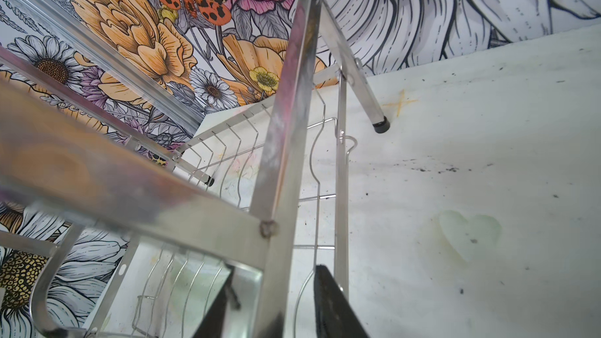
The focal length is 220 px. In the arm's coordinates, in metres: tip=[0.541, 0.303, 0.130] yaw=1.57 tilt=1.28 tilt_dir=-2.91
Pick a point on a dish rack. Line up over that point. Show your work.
Dish rack: pixel (233, 205)
Spot straight below the gripper: (373, 314)
Error right in the picture ≈ 0.024 m (as if seen from straight overhead; perspective puts the point's pixel left of the landing spot)
Error up in the picture ≈ 0.003 m
Picture right, in the arm's axes = (cos(yaw), sin(yaw)) = (cos(1.57), sin(1.57)) = (0.001, 1.000)
Picture up, in the arm's axes = (-sin(yaw), cos(yaw)) = (-1.000, 0.001)
Move = error right × picture right + error up × picture up = 0.024 × (0.001, 1.000) + 0.003 × (-1.000, 0.001) = (-0.003, 0.024) m
New position = tip + move = (0.541, 0.303) + (-0.003, 0.024) = (0.538, 0.327) m
Length of the move = √((-0.003)² + 0.024²) = 0.024 m
Lined up already (within 0.02 m)? 0.024 ≥ 0.02, so no
